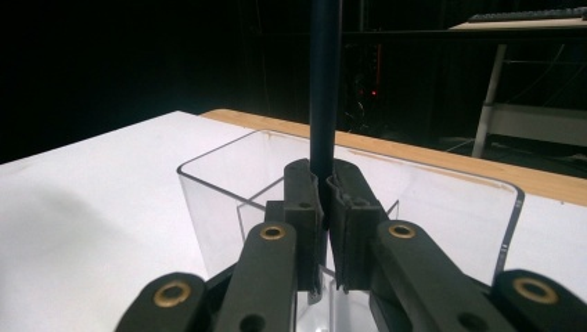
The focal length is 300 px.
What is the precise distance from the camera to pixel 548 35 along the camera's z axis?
30.90 inches

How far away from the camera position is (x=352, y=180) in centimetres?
9.0

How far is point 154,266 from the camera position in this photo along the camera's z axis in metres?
0.227

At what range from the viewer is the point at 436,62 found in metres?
1.512

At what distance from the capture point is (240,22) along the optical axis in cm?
132.7

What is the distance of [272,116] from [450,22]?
966 mm

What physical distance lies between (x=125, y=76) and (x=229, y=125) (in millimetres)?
764

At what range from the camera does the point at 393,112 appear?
1969 mm

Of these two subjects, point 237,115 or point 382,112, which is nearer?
point 237,115

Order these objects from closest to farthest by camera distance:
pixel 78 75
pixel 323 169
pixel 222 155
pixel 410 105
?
pixel 323 169, pixel 222 155, pixel 78 75, pixel 410 105

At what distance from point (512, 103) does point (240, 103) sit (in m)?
1.317

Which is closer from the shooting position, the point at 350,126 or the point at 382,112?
the point at 350,126

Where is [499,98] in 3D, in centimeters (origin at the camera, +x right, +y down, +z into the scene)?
(98.8, -32.2, 143.3)

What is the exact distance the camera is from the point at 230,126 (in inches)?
20.13

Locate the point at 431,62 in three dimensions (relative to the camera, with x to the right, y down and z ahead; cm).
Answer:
(71.1, -53.0, 154.0)

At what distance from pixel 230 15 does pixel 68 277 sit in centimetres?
134.1

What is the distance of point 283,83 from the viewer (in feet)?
5.142
